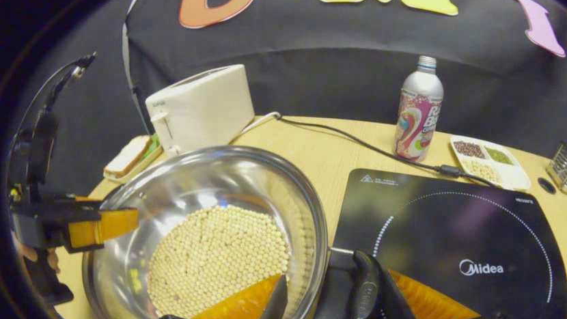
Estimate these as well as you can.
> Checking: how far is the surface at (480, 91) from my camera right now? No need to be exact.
15 inches
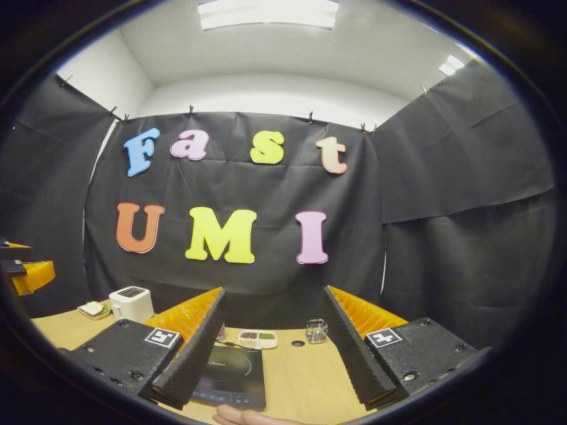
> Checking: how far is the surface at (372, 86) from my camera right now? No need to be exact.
71 inches
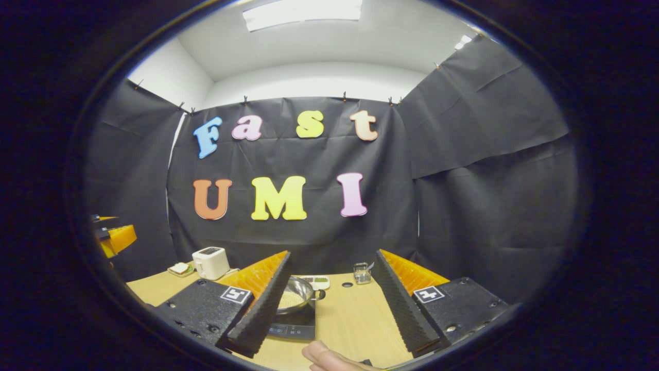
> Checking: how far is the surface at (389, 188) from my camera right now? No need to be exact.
41 inches
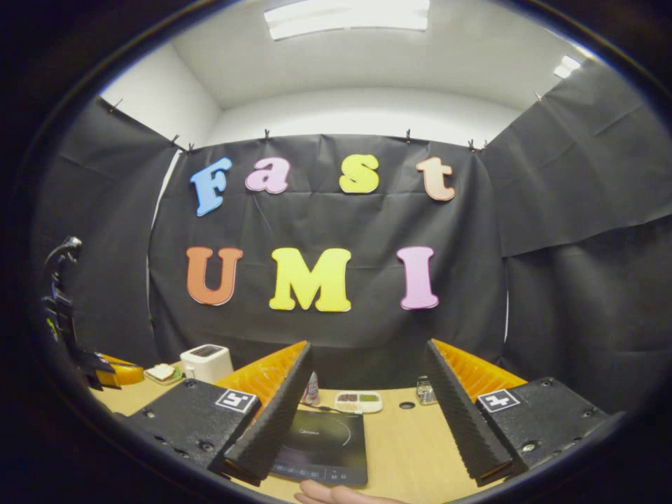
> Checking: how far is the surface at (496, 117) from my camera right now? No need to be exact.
55 inches
